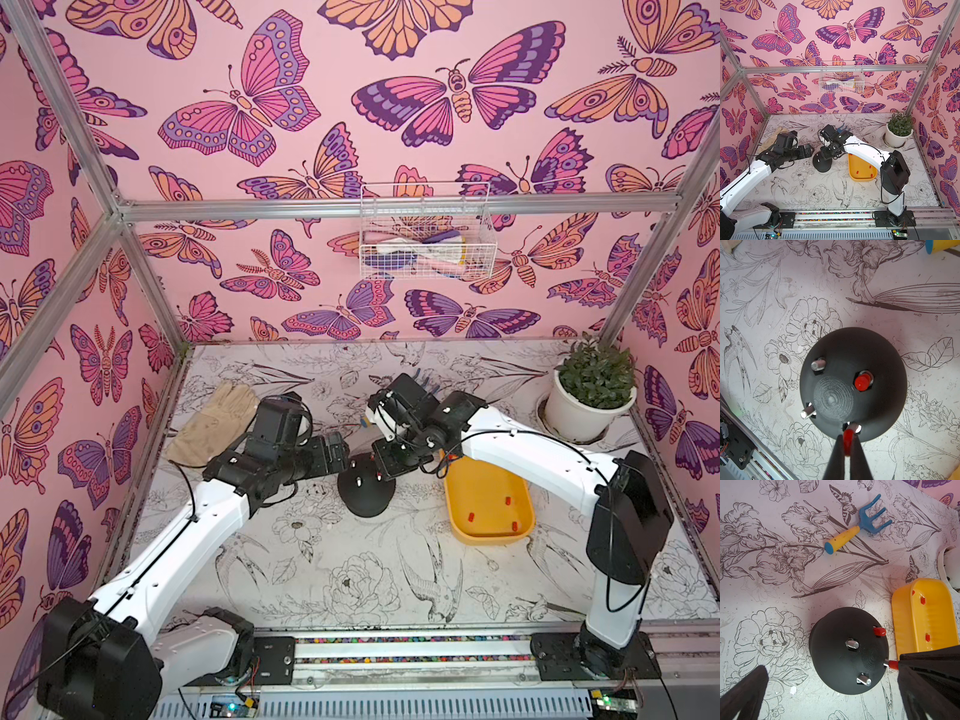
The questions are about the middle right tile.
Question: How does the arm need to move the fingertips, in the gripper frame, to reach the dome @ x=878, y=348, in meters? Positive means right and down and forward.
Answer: [0.027, -0.043, 0.054]

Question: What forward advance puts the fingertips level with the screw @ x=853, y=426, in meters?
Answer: 0.015

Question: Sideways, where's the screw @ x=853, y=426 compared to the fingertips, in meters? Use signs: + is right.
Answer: 0.005

